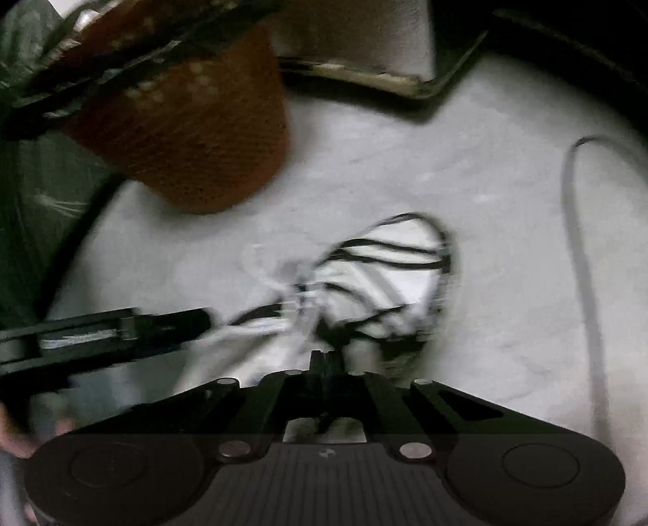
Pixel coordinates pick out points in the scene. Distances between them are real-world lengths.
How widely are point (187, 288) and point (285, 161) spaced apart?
0.192m

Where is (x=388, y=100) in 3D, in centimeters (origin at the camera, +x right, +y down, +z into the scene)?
(8.9, -22.7, 37.4)

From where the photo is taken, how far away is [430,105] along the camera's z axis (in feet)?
1.165

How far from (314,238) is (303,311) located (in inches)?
5.67

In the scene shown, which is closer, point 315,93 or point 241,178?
point 241,178

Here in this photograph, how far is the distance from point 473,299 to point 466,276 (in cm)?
2.3

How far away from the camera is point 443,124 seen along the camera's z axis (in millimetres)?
336

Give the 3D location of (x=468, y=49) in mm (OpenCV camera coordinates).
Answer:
(201, -309, 318)

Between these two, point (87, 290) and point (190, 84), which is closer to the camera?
point (190, 84)

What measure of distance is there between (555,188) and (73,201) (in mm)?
666

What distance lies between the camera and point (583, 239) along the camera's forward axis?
23.7 cm

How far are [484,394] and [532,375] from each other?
4.9cm

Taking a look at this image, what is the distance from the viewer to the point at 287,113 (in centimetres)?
40.8

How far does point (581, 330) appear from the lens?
20.5cm

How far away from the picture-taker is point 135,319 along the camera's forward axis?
0.130 meters

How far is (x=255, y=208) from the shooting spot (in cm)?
34.5

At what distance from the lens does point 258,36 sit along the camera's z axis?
0.214 meters

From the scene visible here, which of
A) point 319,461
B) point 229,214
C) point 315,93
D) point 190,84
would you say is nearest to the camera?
point 319,461

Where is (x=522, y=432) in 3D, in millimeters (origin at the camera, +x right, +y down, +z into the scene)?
(48, 39, 52)

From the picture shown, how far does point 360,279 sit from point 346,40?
11.09 inches

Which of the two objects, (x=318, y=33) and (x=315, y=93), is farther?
(x=315, y=93)

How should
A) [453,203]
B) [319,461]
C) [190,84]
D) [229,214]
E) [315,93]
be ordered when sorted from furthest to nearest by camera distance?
[315,93] > [229,214] > [453,203] > [190,84] > [319,461]

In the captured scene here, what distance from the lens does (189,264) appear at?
0.337m
